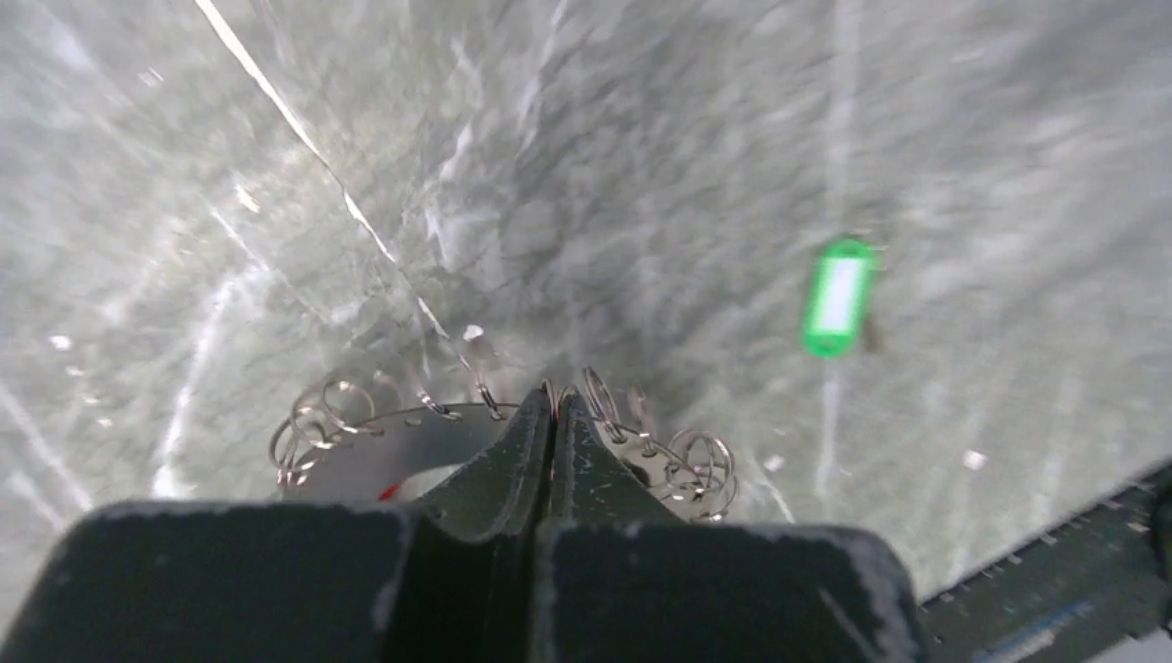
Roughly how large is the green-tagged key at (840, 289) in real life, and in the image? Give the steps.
Physical span ~ 4.9 cm
Edge pixels: (827, 357), (851, 238)
Apparent span = sqrt((851 - 827)**2 + (357 - 238)**2) = 121 px
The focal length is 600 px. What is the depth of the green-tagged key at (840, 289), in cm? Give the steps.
Distance = focal length * physical span / apparent span = 600 * 4.9 / 121 = 24.3 cm
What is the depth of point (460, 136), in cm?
18.8
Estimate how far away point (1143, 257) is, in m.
0.26
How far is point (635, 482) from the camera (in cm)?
8.9
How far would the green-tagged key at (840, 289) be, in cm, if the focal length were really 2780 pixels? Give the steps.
Distance = focal length * physical span / apparent span = 2780 * 4.9 / 121 = 112.6 cm
